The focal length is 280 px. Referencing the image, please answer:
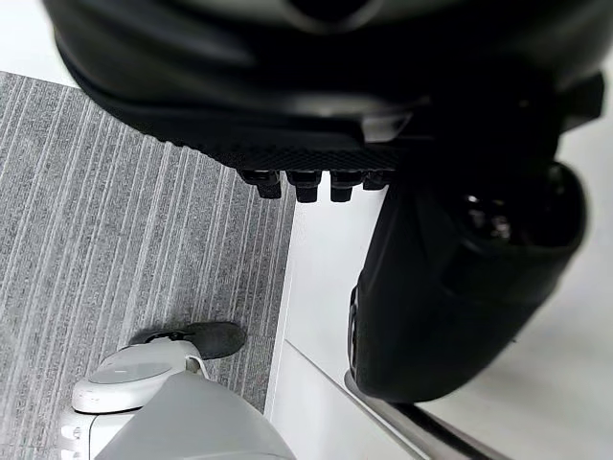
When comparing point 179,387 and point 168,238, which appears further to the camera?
point 168,238

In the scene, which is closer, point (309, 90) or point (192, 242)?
point (309, 90)

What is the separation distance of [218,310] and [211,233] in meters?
0.159

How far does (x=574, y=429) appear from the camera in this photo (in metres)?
0.093

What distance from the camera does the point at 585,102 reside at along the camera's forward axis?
46 millimetres

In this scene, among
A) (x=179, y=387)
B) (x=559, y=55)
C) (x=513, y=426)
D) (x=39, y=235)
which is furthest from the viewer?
(x=39, y=235)

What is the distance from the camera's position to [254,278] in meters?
0.609

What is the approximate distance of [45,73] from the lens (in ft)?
1.729

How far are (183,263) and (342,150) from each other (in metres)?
0.580

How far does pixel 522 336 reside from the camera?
116 millimetres

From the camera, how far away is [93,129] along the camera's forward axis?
543 mm

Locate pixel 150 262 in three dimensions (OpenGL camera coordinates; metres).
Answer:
(-0.322, -0.034, -0.547)

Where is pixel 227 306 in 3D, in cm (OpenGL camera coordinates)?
(-18.9, -12.7, -58.6)

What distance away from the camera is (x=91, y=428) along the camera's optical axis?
235 mm

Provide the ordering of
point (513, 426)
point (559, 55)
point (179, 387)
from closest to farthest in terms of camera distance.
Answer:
point (559, 55)
point (513, 426)
point (179, 387)

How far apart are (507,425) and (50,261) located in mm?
668

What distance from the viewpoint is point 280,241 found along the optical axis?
25.23 inches

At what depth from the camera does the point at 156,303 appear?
543 millimetres

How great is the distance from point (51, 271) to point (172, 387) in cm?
48.7

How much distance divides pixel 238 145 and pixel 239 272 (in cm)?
56.7

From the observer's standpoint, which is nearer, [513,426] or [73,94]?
[513,426]

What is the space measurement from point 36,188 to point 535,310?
713 millimetres

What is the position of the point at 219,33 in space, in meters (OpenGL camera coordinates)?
(-0.014, 0.030, -0.040)
